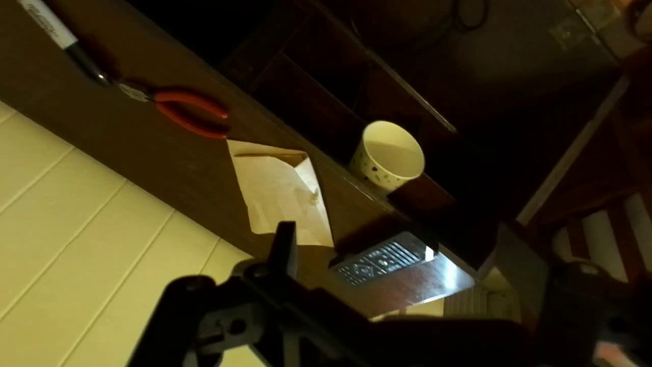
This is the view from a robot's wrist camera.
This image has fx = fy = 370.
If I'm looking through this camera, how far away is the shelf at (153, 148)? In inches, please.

About 19.0 in.

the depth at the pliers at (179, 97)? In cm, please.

The pliers at (179, 97) sits about 39.4 cm away.

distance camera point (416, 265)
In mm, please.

The depth is 497 mm.

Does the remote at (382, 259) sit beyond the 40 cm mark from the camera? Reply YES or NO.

YES

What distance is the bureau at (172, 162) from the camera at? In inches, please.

I'd say 19.4 in.

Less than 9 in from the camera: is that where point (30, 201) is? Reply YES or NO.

NO

